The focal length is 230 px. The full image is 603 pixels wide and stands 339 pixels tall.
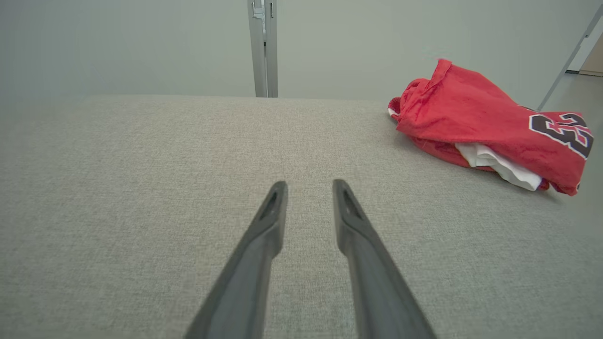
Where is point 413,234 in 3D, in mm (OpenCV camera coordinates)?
(101, 58, 204)

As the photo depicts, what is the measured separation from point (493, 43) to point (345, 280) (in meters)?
0.897

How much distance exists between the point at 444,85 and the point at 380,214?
0.215 m

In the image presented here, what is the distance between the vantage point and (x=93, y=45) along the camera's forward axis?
649mm

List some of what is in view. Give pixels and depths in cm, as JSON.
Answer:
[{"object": "garment", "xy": [476, 127], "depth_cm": 26.9}]

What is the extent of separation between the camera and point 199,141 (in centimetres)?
29.0

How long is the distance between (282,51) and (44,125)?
0.569 metres

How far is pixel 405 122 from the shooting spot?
11.25 inches

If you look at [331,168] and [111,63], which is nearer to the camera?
[331,168]

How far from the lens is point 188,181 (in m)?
0.235

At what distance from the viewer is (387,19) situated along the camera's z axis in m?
0.645

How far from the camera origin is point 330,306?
159 millimetres

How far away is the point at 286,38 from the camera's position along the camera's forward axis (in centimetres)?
67.2

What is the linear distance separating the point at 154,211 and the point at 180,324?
101 millimetres

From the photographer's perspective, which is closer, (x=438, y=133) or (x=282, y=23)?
(x=438, y=133)

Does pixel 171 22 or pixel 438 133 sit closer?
pixel 438 133

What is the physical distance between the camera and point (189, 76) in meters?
0.715

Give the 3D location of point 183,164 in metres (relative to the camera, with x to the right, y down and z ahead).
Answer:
(-0.127, -0.005, 0.254)
